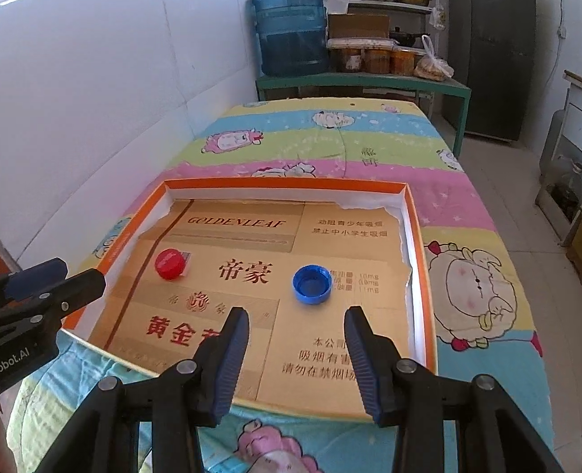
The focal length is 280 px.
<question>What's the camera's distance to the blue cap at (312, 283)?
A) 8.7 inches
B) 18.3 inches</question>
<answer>A</answer>
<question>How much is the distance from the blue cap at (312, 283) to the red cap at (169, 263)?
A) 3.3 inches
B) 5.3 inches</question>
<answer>B</answer>
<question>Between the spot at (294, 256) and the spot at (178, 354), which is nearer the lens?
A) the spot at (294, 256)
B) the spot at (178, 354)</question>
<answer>B</answer>
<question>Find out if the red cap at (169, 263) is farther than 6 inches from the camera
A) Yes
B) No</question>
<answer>A</answer>
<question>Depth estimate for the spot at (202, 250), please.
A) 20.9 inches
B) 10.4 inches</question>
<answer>B</answer>
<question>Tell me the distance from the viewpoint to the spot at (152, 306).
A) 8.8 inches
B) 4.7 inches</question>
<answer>A</answer>
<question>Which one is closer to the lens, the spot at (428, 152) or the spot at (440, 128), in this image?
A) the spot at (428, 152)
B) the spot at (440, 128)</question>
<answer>A</answer>
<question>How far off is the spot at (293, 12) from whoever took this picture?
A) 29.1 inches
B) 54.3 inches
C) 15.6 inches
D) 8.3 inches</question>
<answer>A</answer>
